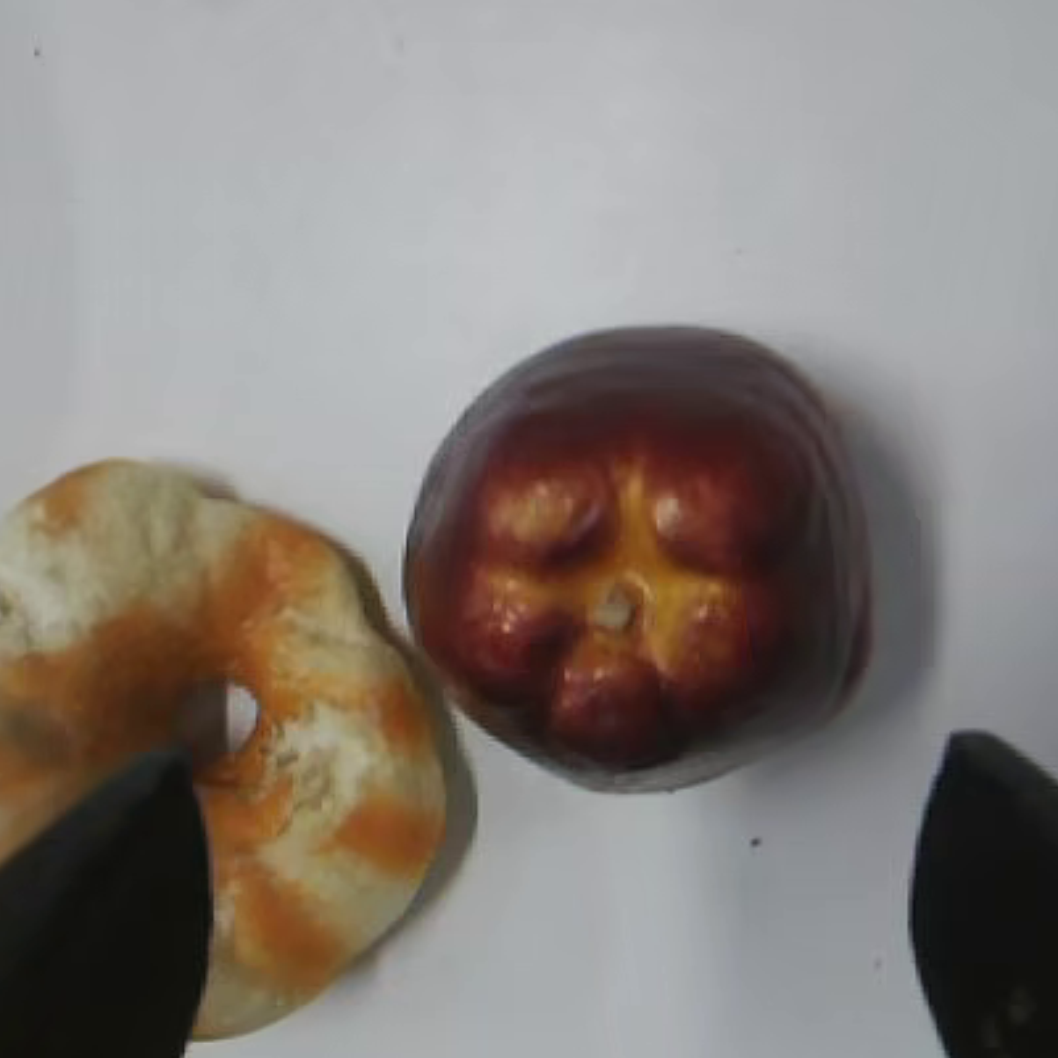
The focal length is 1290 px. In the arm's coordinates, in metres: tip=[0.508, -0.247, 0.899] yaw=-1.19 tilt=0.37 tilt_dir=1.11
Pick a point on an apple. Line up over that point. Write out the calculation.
Apple: at (639, 560)
Spot straight below the gripper: (638, 735)
Error right in the picture ≈ 0.000 m
Error up in the picture ≈ 0.022 m
Picture right, in the arm's axes = (cos(yaw), sin(yaw)) = (cos(-1.19), sin(-1.19)) = (0.372, -0.928)
Picture up, in the arm's axes = (-sin(yaw), cos(yaw)) = (0.928, 0.372)
Move = error right × picture right + error up × picture up = 0.000 × (0.372, -0.928) + 0.022 × (0.928, 0.372) = (0.020, 0.008) m
Target = tip + move = (0.508, -0.247) + (0.020, 0.008) = (0.528, -0.239) m
Length of the move = √(0.020² + 0.008²) = 0.022 m
Lined up to begin with (within 0.02 m)? 0.022 ≥ 0.02, so no
